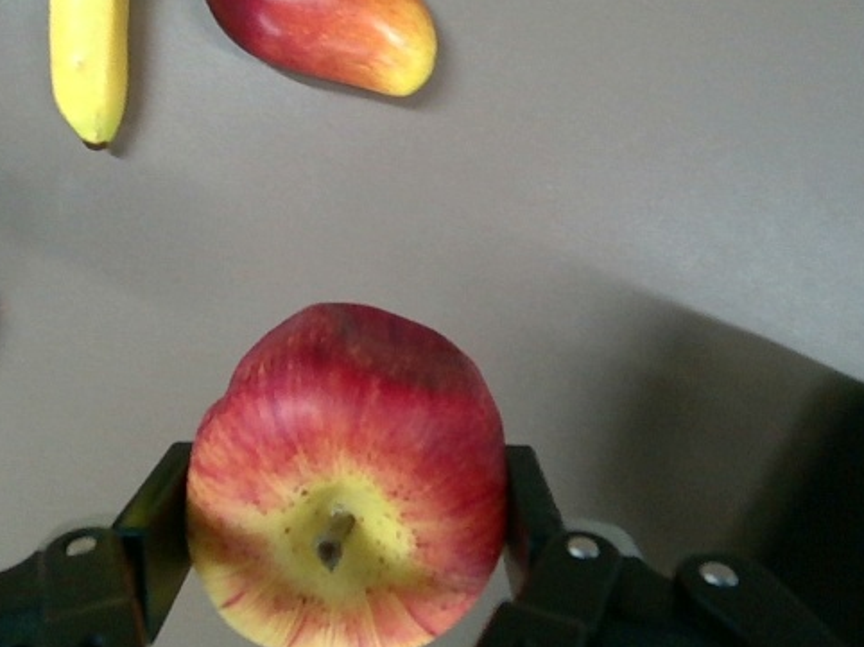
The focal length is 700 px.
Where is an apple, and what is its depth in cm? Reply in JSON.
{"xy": [346, 479], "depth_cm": 12.9}
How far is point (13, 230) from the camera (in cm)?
39.0
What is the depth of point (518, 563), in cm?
13.1
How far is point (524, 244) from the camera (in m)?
0.384
